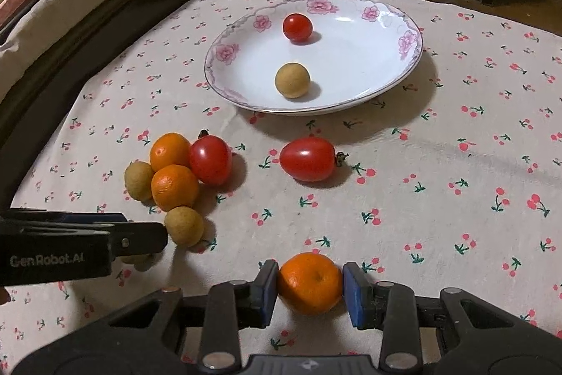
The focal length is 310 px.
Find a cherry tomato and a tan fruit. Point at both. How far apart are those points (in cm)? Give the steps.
Cherry tomato: at (297, 28), depth ≈ 26.6 cm
Tan fruit: at (293, 79), depth ≈ 22.4 cm
Gap in the image plane ≈ 7.3 cm
Depth gap = 26.6 - 22.4 = 4.2 cm
Total distance = √(gap in the image plane² + depth gap²) = √(7.3² + 4.2²) = 8.4 cm
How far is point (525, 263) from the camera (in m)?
0.15
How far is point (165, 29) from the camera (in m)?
0.37
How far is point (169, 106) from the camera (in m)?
0.27
